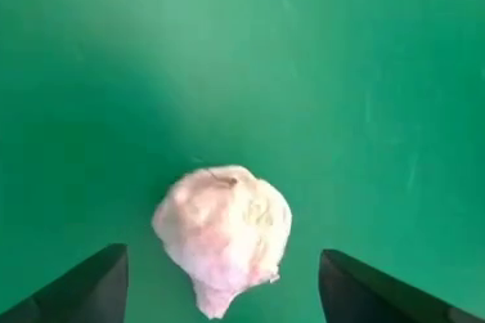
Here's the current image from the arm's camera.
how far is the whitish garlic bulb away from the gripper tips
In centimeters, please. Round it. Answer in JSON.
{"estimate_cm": 2}
